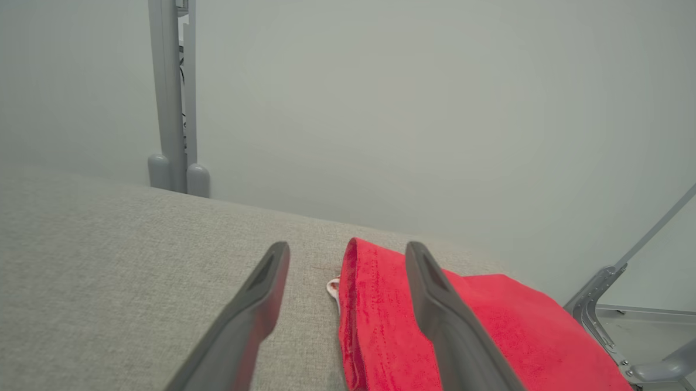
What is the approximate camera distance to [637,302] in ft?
2.629

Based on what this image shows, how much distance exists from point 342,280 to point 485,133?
0.457 metres

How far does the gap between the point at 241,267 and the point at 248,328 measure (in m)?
0.136

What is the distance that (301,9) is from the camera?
433mm

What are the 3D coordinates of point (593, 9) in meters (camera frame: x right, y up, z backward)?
(0.367, 0.279, -0.448)

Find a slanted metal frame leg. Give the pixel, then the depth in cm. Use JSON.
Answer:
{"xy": [593, 295], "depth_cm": 72.4}

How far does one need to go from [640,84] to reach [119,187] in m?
0.762

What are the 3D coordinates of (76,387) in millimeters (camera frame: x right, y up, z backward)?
(-114, -80, -106)

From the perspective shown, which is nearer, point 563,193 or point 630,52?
point 630,52

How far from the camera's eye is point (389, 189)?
58.1cm

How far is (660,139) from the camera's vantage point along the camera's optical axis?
1.782 ft

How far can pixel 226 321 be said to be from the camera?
0.069 meters

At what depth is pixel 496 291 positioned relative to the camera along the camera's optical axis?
20.5 cm

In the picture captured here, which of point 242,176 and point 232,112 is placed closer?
point 232,112

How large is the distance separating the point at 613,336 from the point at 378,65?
975 mm

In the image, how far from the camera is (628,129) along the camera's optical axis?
53.3 cm

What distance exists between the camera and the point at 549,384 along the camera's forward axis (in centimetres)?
15.7

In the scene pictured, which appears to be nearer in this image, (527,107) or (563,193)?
(527,107)

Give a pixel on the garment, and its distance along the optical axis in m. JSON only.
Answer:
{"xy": [539, 340], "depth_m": 0.177}
